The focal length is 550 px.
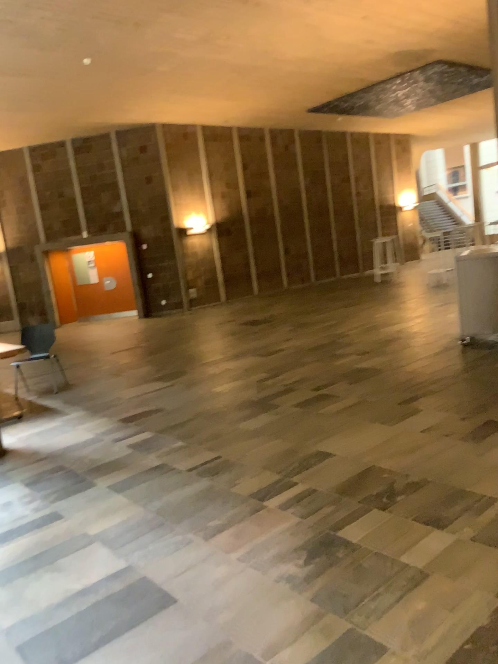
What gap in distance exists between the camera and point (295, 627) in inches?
81.2

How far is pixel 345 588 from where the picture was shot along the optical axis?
7.40 ft

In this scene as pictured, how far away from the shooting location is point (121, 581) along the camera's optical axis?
2.52m

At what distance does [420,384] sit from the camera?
4.89 meters

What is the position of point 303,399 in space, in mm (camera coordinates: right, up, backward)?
(475, -616, -4883)

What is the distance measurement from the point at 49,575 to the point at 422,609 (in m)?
1.72

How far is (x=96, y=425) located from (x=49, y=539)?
1898 mm

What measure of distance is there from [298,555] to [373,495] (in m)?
0.67

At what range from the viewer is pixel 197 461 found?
383 cm

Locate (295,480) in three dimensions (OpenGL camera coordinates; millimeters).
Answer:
(277, -907, -3328)

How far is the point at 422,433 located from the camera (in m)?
3.81

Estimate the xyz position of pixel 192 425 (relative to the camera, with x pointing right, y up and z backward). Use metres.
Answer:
(-0.49, -0.80, -4.62)

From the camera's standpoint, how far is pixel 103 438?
4.52 metres

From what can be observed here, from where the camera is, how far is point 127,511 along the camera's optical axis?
127 inches

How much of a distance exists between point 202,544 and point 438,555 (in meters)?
1.11

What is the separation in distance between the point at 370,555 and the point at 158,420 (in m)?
2.76

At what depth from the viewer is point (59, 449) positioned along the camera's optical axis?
4.38m
